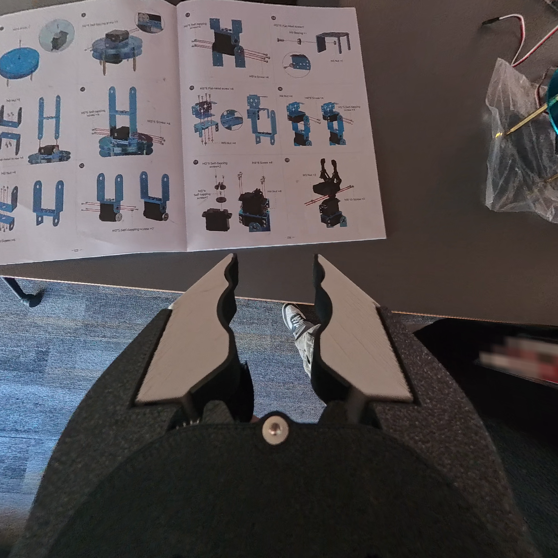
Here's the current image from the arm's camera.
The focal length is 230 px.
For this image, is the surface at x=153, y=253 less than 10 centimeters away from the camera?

No

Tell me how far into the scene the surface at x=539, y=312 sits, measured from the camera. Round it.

25 centimeters

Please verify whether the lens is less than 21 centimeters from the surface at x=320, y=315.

Yes

